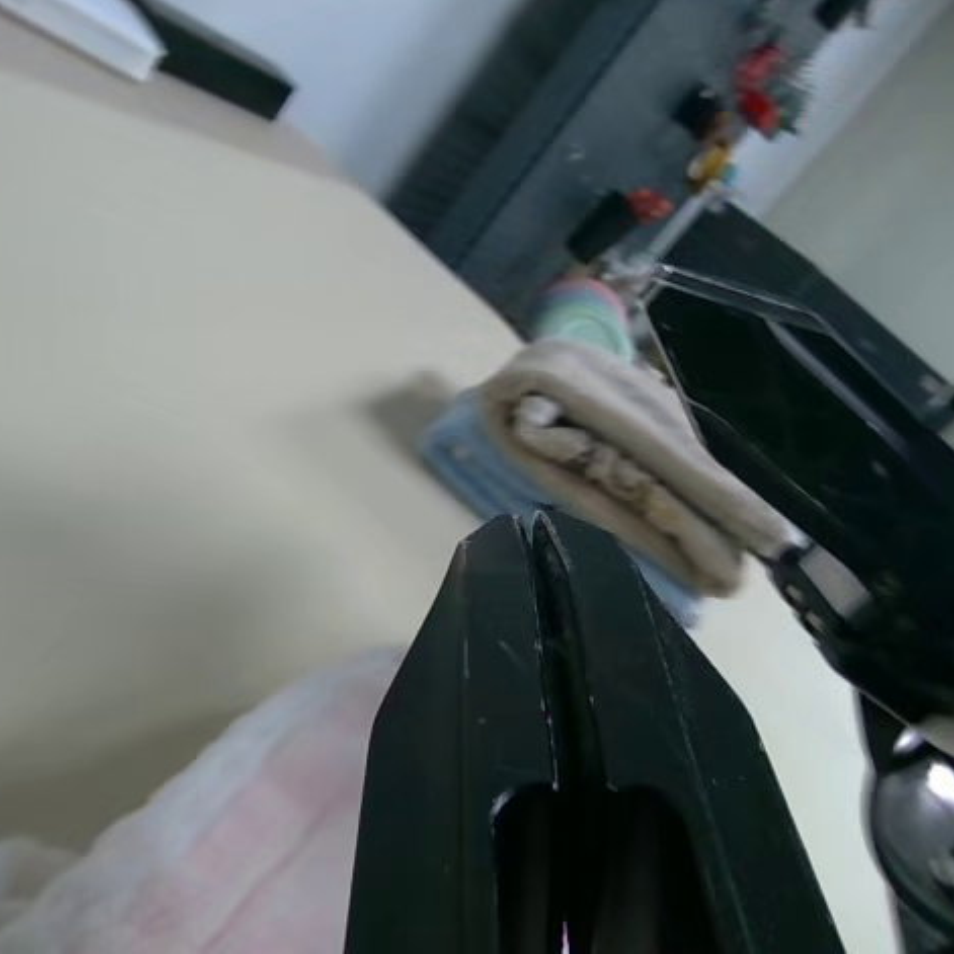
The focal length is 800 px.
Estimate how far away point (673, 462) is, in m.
0.367
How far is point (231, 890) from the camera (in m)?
0.127
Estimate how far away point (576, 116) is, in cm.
113.4
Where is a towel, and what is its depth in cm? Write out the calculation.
Position in the image: (598, 432)
Edge pixels: (517, 358), (742, 563)
Apparent size = √((742 − 517)² + (563 − 358)²) = 304 px
Actual size ≈ 14.3 cm
Depth = focal length × actual size ÷ apparent size = 800 × 14.3 ÷ 304 = 37.6 cm
